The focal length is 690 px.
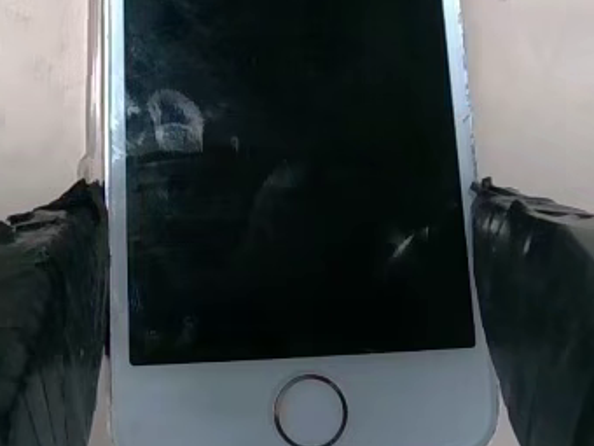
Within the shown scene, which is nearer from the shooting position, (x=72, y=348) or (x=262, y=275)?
(x=72, y=348)

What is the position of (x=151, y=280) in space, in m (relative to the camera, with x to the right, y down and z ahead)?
(-0.021, 0.008, 0.097)

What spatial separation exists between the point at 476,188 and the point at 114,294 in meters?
0.055

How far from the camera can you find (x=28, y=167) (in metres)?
0.109

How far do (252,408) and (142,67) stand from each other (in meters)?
0.051

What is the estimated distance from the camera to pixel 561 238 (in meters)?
0.080

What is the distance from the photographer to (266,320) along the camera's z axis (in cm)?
9.9

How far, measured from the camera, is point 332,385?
0.327 ft

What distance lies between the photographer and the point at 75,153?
0.110 meters

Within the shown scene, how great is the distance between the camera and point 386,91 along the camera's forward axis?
0.106 meters

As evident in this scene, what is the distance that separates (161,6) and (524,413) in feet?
0.246

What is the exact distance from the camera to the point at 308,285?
10.1 cm

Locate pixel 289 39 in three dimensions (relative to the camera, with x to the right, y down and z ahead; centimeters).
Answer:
(-0.1, -2.8, 10.4)

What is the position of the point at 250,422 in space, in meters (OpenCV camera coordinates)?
(-0.007, 0.027, 0.098)

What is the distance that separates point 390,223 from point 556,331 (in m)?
0.031

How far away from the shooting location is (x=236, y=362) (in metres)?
0.098

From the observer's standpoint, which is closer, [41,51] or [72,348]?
[72,348]

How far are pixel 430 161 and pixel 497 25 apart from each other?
38mm

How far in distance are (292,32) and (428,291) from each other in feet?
0.142

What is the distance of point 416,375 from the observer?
10.1cm

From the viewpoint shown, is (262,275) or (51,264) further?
(262,275)
